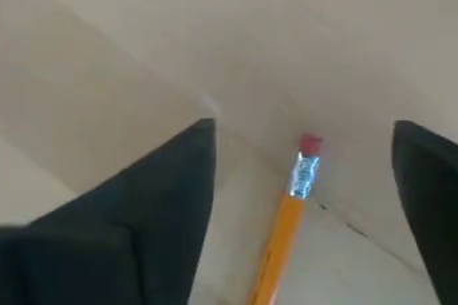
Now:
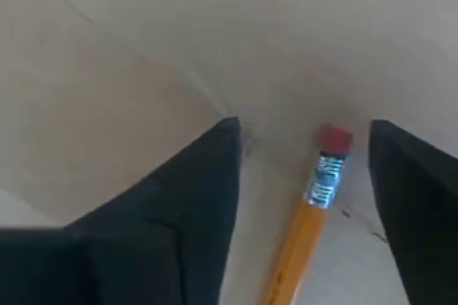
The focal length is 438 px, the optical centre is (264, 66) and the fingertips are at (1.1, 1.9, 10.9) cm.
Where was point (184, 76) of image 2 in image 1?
[195, 95]
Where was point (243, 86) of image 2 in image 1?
[240, 102]
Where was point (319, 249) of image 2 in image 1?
[299, 238]
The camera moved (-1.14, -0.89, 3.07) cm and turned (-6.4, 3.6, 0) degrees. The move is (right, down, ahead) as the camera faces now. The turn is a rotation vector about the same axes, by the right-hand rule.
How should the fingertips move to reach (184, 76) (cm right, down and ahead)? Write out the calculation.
Same point in image 1: (195, 95)
Lens distortion: small
With the camera's turn undone = (195, 95) rotated by (6.4, -3.6, 0) degrees = (167, 46)
Shift in y = 46 - 76 = -30 px
Pixels from centre = 46 - 66 = -20 px
Depth = (focal length * move down - pixels from centre * move ahead) / shift = (438 * (-0.89) - (-20) * 3.07) / (-30) = (-389.82 - (-61.4)) / (-30) = -328.42 / (-30) = 10.9 cm
Right of the camera = (x - centre x) * depth / focal length = (184 - 264) * 10.9 / 438 = -2.0 cm
Down from the camera = (y - centre y) * depth / focal length = (76 - 66) * 10.9 / 438 = 0.2 cm
Offset = (right, down, depth) - fingertips = (-2.0, 0.2, 10.9) - (1.1, 1.9, 10.9) = (-3.1, -1.7, 0.0) cm
Between the fingers? maybe
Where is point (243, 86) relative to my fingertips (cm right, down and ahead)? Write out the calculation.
Same point in image 1: (240, 102)
Lens distortion: small
With the camera's turn undone = (240, 102) rotated by (6.4, -3.6, 0) degrees = (212, 53)
Shift in y = 53 - 86 = -33 px
Pixels from centre = 53 - 66 = -13 px
Depth = (focal length * move down - pixels from centre * move ahead) / shift = (438 * (-0.89) - (-13) * 3.07) / (-33) = (-389.82 - (-39.91)) / (-33) = -349.91 / (-33) = 10.6 cm
Right of the camera = (x - centre x) * depth / focal length = (243 - 264) * 10.6 / 438 = -0.5 cm
Down from the camera = (y - centre y) * depth / focal length = (86 - 66) * 10.6 / 438 = 0.5 cm
Offset = (right, down, depth) - fingertips = (-0.5, 0.5, 10.6) - (1.1, 1.9, 10.9) = (-1.6, -1.4, -0.3) cm
Between the fingers? maybe
